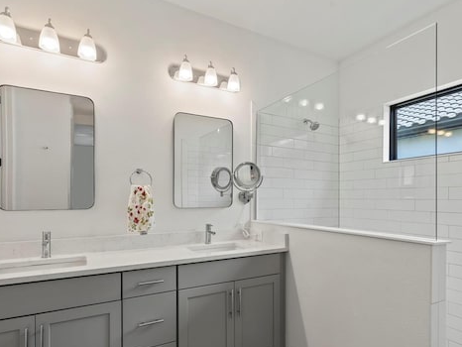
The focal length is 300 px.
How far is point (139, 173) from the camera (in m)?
2.098
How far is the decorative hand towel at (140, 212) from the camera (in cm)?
199.3
